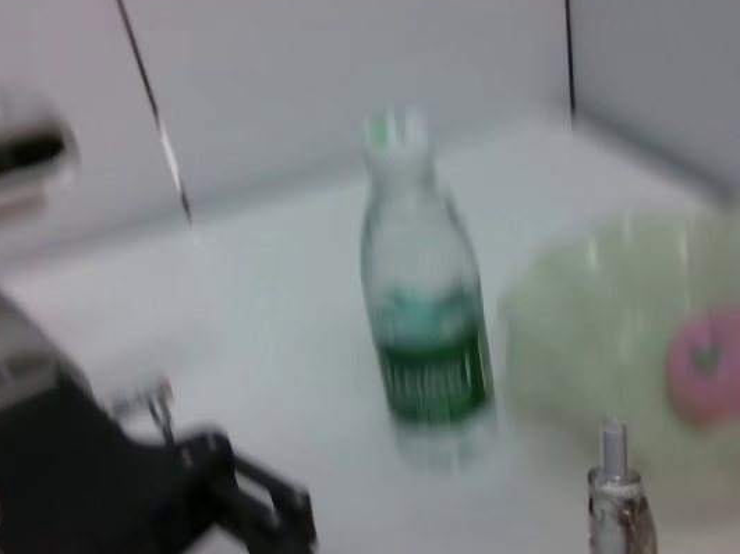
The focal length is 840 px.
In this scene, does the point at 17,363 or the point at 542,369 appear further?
the point at 542,369

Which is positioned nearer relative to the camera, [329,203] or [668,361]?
[668,361]

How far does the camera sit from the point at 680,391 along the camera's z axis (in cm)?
43.7

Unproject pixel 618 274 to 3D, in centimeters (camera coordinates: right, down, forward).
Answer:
(15.4, -0.1, 52.0)

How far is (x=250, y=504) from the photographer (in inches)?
11.46

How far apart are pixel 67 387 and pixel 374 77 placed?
0.554 metres

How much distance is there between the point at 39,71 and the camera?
72.2 centimetres

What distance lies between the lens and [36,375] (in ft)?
1.036

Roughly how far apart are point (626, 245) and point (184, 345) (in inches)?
12.47

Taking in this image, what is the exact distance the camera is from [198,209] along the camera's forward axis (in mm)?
817

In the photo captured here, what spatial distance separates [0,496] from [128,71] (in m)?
0.539

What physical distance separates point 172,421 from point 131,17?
370 mm

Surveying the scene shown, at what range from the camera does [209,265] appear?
0.721m

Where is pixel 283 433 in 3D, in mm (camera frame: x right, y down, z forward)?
(-52, 94, 509)

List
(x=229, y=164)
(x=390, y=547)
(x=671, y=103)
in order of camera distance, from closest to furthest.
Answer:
1. (x=390, y=547)
2. (x=671, y=103)
3. (x=229, y=164)

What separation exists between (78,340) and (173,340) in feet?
0.266

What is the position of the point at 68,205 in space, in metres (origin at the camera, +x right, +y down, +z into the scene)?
(-0.271, -0.065, 0.780)

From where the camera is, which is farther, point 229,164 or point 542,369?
point 229,164

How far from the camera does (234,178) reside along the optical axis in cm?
81.5

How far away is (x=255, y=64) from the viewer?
0.770 meters

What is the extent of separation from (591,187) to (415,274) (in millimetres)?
362

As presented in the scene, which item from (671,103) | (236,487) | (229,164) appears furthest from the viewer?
(229,164)

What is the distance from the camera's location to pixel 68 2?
0.704 metres
